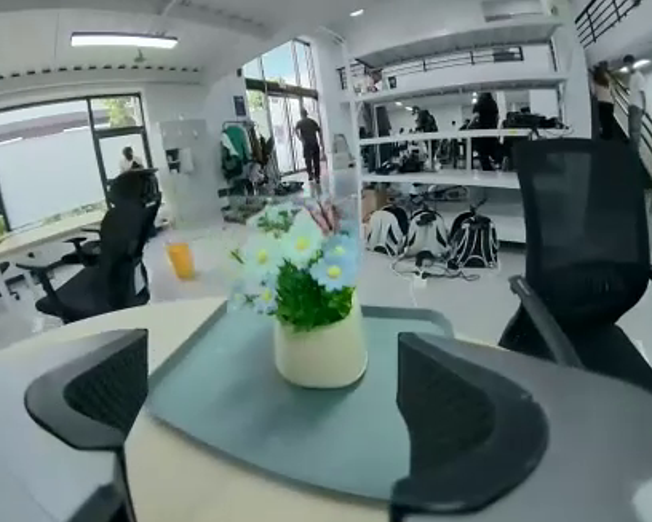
**How far is the pot located at 320,350 from me, looking through this camera? Answer in centimeters.**
Approximately 23 cm.

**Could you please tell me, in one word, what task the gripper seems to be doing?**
Grasping

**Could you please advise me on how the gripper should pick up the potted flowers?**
Grip the pot gently around its sides and keep it upright, avoiding the delicate petals and leaves.

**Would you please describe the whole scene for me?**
A pale pot of blue and white flowers stands on a grey-green tray on a light table, with dark gripper fingers on either side. Behind it is a bright white room with black office chairs, an orange bin, and shelves with backpacks beneath them. A few people can be seen in the background near the windows and stairs.

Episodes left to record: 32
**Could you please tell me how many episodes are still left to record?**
There are 32 episodes left to record.

